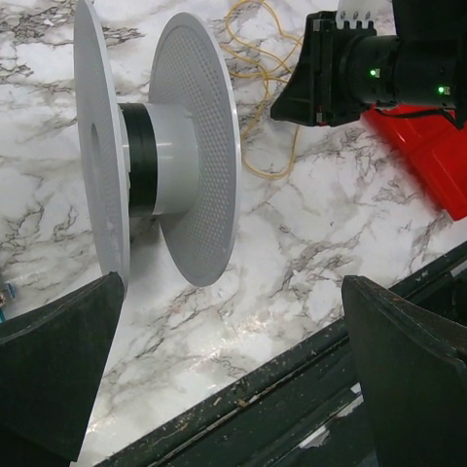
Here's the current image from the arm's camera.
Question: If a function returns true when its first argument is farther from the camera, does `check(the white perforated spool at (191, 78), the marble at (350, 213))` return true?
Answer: no

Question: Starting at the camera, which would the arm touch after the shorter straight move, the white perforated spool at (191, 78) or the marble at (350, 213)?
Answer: the white perforated spool

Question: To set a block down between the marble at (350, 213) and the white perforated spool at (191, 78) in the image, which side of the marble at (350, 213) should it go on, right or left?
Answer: left

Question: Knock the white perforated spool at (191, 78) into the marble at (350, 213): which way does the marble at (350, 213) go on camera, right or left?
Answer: right

